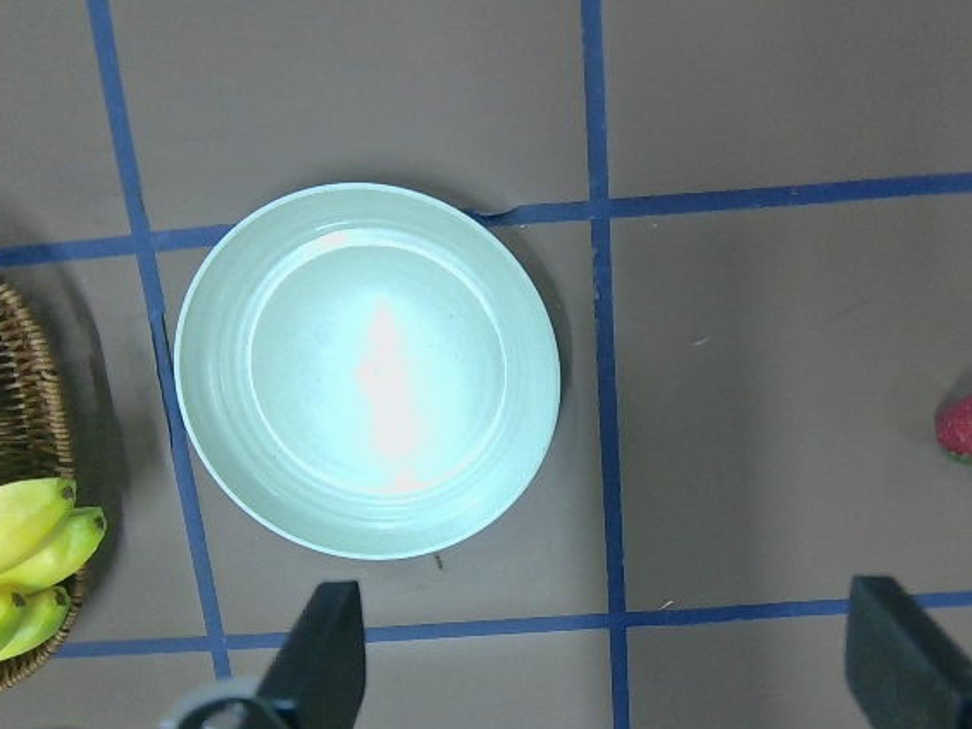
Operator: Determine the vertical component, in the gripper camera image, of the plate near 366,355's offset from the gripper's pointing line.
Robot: 0.6 cm up
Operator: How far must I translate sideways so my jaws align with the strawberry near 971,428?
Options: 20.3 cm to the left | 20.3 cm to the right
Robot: 20.3 cm to the right
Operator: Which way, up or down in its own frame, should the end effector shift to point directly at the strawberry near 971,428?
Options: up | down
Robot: down
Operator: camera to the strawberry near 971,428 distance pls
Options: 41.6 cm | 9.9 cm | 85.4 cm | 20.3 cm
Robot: 41.6 cm
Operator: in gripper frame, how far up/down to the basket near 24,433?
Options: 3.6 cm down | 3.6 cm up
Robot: 3.6 cm down
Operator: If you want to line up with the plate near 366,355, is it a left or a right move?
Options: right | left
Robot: left
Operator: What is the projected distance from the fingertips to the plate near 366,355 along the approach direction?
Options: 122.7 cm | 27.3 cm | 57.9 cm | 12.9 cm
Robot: 27.3 cm
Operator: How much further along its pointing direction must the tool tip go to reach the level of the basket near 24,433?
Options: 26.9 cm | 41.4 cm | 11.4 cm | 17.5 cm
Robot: 26.9 cm
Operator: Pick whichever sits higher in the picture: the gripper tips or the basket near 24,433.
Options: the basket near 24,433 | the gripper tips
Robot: the basket near 24,433
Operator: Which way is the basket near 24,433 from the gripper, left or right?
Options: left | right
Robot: left
